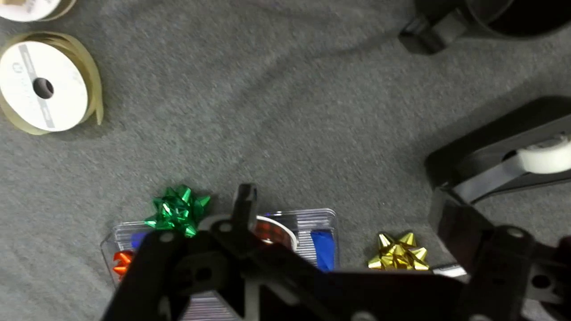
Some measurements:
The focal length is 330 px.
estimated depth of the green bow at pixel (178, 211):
33.8 cm
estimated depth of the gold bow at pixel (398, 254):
35.5 cm
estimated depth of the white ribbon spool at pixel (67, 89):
30.3 cm
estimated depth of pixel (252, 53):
30.3 cm
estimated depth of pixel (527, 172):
28.1 cm
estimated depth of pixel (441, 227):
15.1 cm
